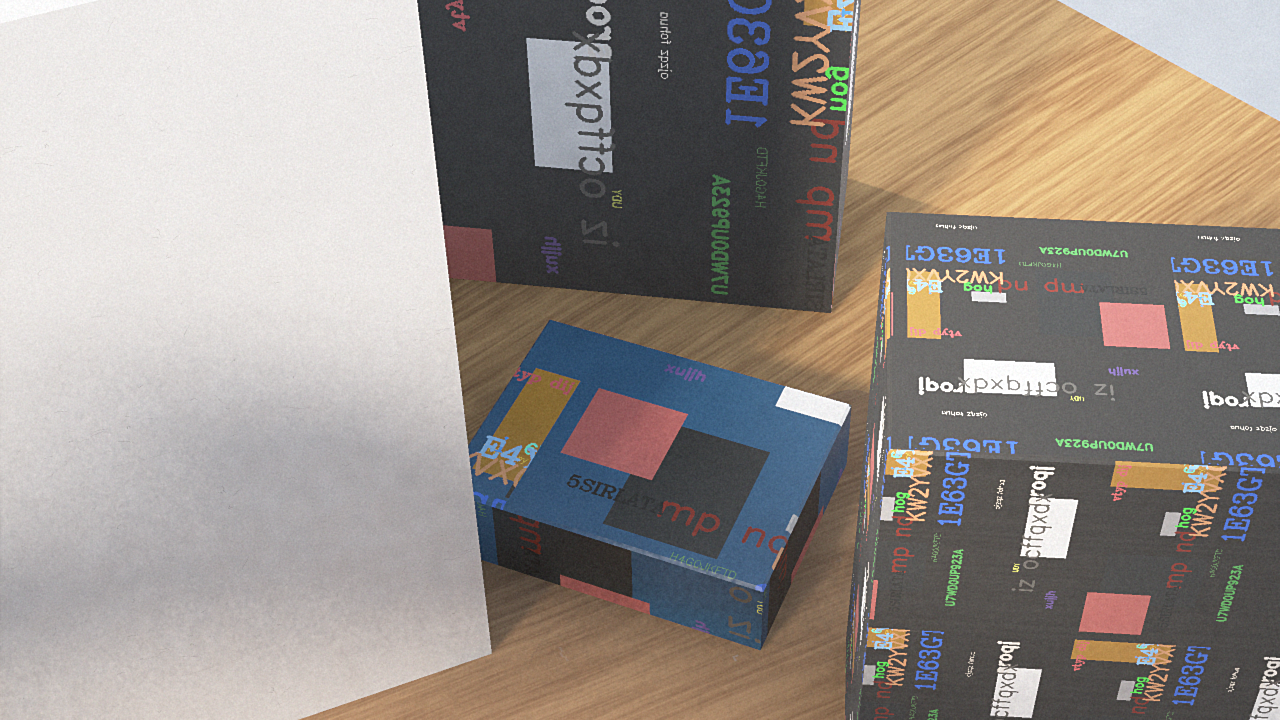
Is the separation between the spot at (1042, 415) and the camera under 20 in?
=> yes
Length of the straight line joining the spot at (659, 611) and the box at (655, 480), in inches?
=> 1.4
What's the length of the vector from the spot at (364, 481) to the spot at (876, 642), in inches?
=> 4.9
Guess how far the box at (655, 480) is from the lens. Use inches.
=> 20.6
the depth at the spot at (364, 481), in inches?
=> 17.9
